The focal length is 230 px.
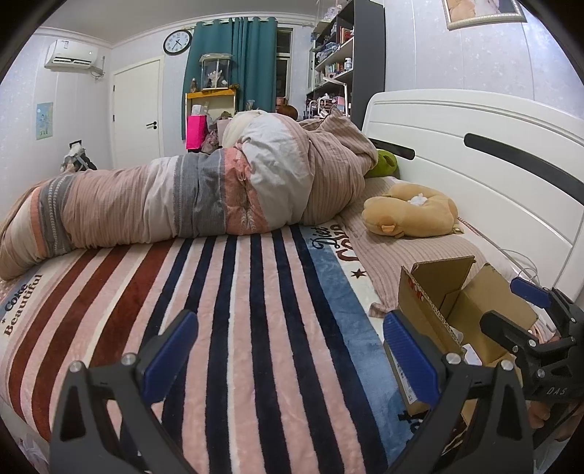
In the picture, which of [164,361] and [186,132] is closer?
[164,361]

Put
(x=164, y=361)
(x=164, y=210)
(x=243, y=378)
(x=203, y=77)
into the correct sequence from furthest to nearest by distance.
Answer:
1. (x=203, y=77)
2. (x=164, y=210)
3. (x=243, y=378)
4. (x=164, y=361)

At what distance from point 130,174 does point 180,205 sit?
213mm

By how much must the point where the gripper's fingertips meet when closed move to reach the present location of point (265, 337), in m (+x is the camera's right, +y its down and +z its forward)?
(-0.044, 0.124, 0.236)

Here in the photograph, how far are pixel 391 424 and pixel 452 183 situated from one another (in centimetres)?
80.6

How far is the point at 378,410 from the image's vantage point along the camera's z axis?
244mm

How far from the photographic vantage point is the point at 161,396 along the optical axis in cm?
6.1

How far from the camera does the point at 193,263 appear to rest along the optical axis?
0.546m

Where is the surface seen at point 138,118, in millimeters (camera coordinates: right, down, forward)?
(-2138, -1799, 2200)

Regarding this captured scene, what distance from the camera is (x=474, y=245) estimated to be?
432 mm

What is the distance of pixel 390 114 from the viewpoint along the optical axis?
100.4 cm

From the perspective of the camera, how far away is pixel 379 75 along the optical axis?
3.753ft

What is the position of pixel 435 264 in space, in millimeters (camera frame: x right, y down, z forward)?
(203, 25, 267)

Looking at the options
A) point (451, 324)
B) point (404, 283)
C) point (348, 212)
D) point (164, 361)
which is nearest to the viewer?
point (164, 361)

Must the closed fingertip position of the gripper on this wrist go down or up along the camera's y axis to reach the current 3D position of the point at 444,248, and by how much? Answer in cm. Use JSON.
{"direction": "up", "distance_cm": 3.0}

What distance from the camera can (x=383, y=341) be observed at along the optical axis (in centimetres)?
35.7

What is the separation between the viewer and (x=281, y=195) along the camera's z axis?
1.980 ft

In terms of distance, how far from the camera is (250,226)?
26.13 inches

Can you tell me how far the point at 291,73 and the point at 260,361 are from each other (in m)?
3.149

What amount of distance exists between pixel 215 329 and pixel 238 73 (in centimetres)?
292.8

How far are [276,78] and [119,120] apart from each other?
234.9 centimetres

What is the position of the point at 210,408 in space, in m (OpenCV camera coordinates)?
(-0.114, 0.229, 0.239)

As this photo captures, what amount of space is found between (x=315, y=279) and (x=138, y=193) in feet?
1.774

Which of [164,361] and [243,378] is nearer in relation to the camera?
[164,361]

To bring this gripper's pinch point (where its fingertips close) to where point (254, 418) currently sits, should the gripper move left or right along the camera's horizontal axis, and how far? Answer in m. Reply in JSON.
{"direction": "left", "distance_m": 0.049}

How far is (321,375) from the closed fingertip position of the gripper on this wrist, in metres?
0.245
